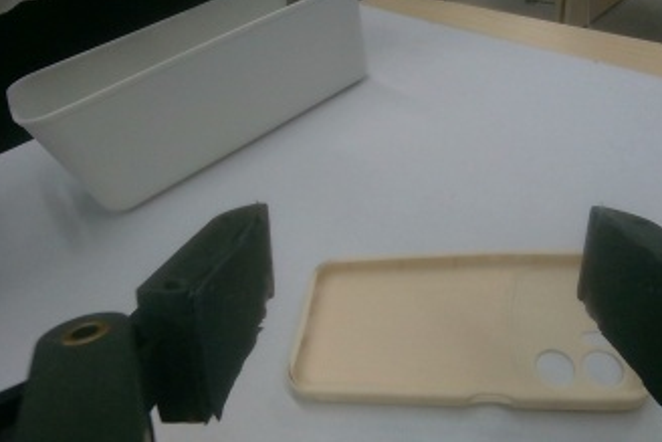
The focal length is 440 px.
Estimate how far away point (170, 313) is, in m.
0.06
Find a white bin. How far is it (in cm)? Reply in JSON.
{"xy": [192, 87], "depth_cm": 32.6}
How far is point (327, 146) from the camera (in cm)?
36.3
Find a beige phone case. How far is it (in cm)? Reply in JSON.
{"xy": [434, 329], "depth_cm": 22.7}
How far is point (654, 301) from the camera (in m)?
0.07
